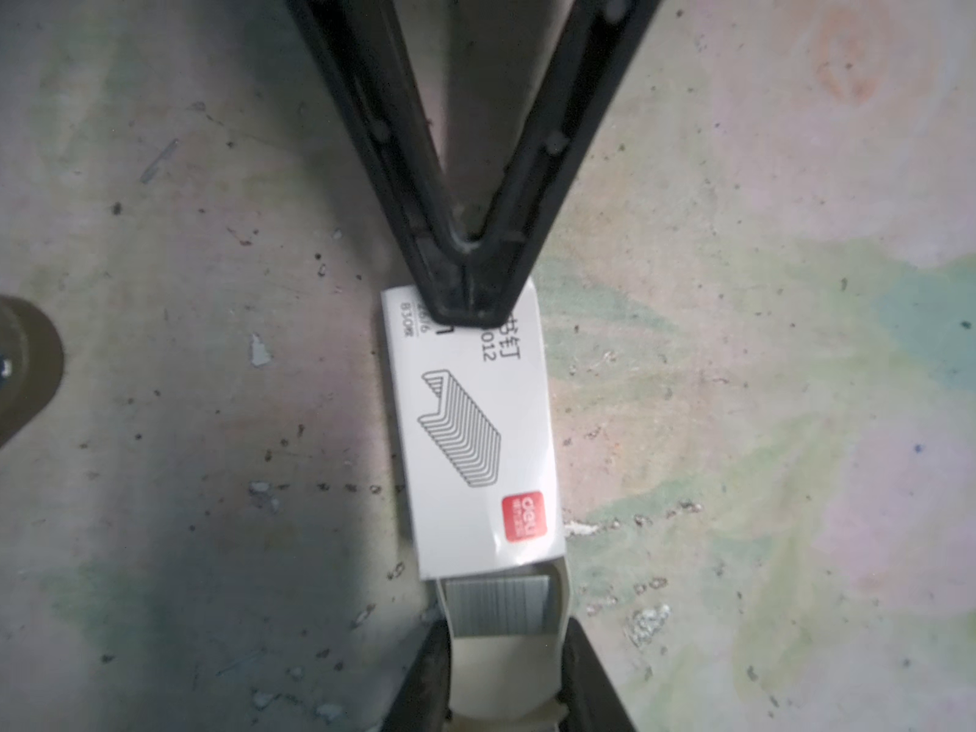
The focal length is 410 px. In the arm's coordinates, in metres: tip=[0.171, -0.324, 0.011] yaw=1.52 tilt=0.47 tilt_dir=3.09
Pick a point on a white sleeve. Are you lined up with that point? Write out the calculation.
White sleeve: at (477, 430)
Where the gripper would land: (498, 637)
Error right in the picture ≈ -0.005 m
Error up in the picture ≈ 0.045 m
Picture right, in the arm's axes = (cos(yaw), sin(yaw)) = (cos(1.52), sin(1.52)) = (0.051, 0.999)
Picture up, in the arm's axes = (-sin(yaw), cos(yaw)) = (-0.999, 0.051)
Move = error right × picture right + error up × picture up = -0.005 × (0.051, 0.999) + 0.045 × (-0.999, 0.051) = (-0.045, -0.003) m
Goal = tip + move = (0.171, -0.324) + (-0.045, -0.003) = (0.126, -0.327) m
Length of the move = √((-0.045)² + (-0.003)²) = 0.045 m
Lined up (within 0.02 m)? 0.045 ≥ 0.02, so no
